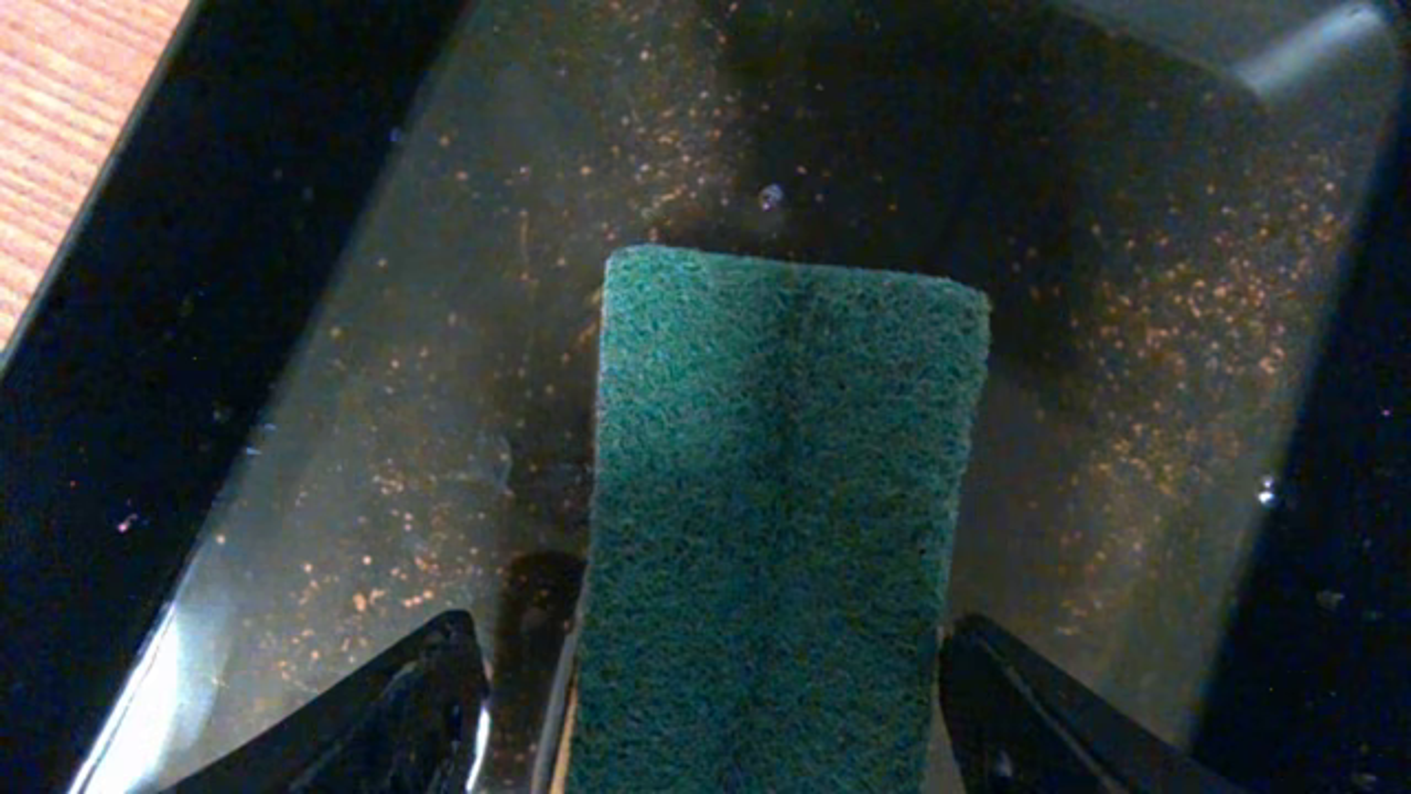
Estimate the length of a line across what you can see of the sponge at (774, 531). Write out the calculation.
True size ~ 4.8 cm
Edges: (592, 518), (951, 545)
Apparent size = sqrt((951 - 592)**2 + (545 - 518)**2) = 360 px
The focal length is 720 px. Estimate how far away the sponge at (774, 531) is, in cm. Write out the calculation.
Depth = focal length * true size / apparent size = 720 * 4.8 / 360 = 9.6 cm
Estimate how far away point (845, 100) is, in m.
0.133
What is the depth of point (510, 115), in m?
0.129
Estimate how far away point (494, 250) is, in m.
0.127
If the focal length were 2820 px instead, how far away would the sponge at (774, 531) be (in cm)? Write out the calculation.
Depth = focal length * true size / apparent size = 2820 * 4.8 / 360 = 37.6 cm
